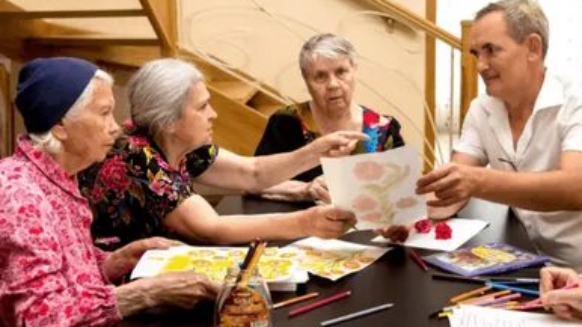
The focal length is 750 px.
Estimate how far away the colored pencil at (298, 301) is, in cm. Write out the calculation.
Edges: (272, 307), (318, 293)
Actual size across the view: about 9.7 cm
Size in pixels = sqrt((318 - 272)^2 + (307 - 293)^2) = 48 px
Distance from the camera = focal length * actual size / size in pixels = 750 * 9.7 / 48 = 151.6 cm
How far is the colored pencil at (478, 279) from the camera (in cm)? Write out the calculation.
Edges: (431, 276), (539, 282)
Actual size across the view: about 23.2 cm
Size in pixels = sqrt((539 - 431)^2 + (282 - 276)^2) = 108 px
Distance from the camera = focal length * actual size / size in pixels = 750 * 23.2 / 108 = 161.1 cm
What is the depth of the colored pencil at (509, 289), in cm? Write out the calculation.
Edges: (485, 283), (539, 294)
Actual size across the view: about 11.3 cm
Size in pixels = sqrt((539 - 485)^2 + (294 - 283)^2) = 55 px
Distance from the camera = focal length * actual size / size in pixels = 750 * 11.3 / 55 = 154.1 cm
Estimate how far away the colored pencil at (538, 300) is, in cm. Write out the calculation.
Edges: (520, 309), (578, 284)
Actual size across the view: about 12.0 cm
Size in pixels = sqrt((578 - 520)^2 + (309 - 284)^2) = 63 px
Distance from the camera = focal length * actual size / size in pixels = 750 * 12.0 / 63 = 142.9 cm
